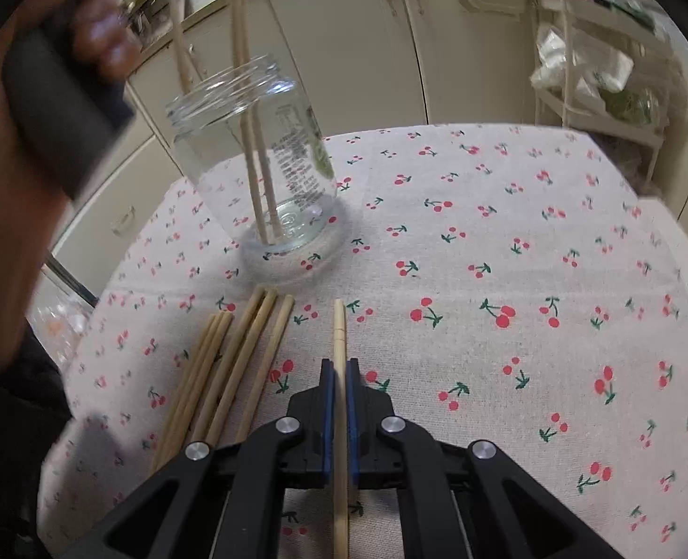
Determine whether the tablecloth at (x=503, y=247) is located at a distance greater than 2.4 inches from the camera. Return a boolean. true
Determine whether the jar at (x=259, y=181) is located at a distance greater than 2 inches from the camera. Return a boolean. true
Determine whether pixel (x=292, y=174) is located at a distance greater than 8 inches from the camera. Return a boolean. false
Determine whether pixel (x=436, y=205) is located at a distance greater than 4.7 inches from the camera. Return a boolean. true
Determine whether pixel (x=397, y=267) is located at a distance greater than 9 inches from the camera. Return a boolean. false
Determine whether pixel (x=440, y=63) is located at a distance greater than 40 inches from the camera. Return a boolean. false
